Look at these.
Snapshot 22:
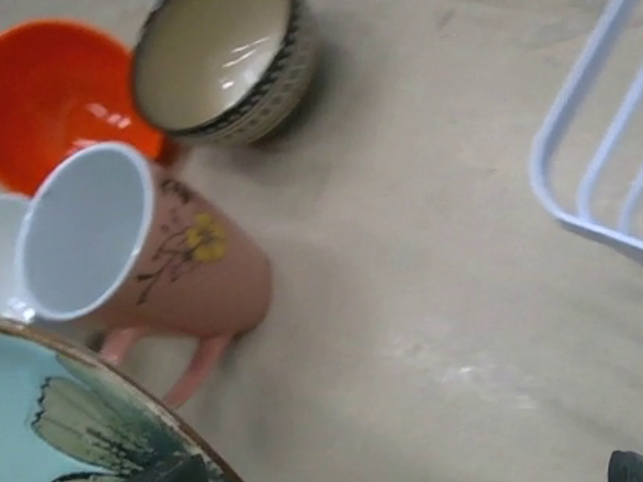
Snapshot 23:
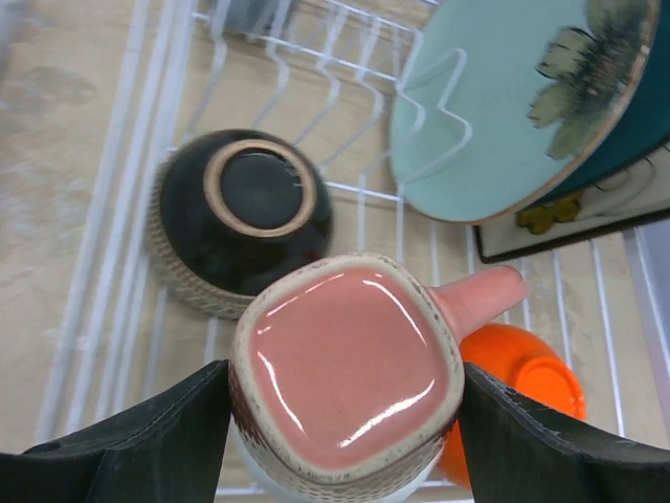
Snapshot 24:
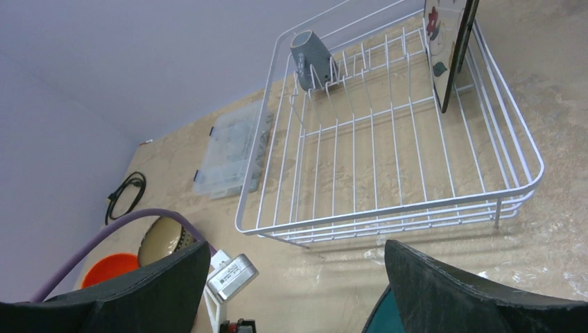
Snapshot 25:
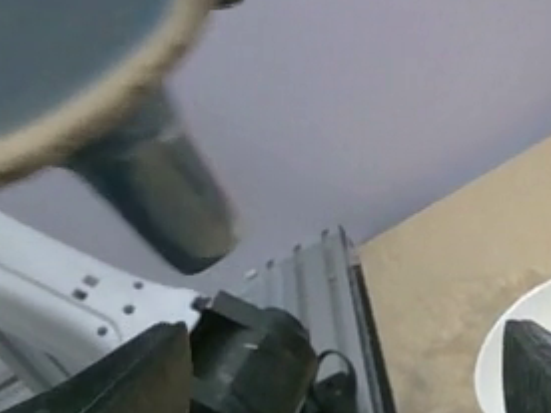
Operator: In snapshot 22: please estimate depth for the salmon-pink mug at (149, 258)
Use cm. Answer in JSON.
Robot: {"estimate_cm": 29.1}
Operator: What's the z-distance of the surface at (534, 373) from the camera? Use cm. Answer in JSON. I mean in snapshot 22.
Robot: {"estimate_cm": 28.1}
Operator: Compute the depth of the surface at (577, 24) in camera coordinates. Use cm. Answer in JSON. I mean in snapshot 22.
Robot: {"estimate_cm": 32.7}
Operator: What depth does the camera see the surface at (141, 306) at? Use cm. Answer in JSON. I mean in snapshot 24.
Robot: {"estimate_cm": 8.1}
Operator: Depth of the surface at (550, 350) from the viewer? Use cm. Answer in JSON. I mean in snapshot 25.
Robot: {"estimate_cm": 11.8}
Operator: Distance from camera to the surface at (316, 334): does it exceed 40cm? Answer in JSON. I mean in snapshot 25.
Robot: {"estimate": true}
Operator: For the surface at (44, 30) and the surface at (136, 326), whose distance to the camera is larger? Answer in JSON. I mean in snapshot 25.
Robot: {"estimate": "surface at (136, 326)"}
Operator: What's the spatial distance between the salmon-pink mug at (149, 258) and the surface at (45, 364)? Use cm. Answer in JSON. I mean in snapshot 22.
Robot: {"estimate_cm": 11.3}
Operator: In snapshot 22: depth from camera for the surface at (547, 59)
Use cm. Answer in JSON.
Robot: {"estimate_cm": 33.0}
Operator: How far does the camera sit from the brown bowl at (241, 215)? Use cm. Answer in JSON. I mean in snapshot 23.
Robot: {"estimate_cm": 21.9}
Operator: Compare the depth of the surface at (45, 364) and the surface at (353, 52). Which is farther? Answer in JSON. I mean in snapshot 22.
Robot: {"estimate": "surface at (353, 52)"}
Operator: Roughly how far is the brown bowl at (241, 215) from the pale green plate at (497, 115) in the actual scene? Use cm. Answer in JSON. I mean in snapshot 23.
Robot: {"estimate_cm": 17.6}
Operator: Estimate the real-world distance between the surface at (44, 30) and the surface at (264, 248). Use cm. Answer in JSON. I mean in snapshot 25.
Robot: {"estimate_cm": 73.1}
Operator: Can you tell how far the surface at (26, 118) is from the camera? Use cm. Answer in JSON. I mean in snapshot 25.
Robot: {"estimate_cm": 8.6}
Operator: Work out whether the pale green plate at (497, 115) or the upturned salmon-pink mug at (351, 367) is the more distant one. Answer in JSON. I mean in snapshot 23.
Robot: {"estimate": "pale green plate"}
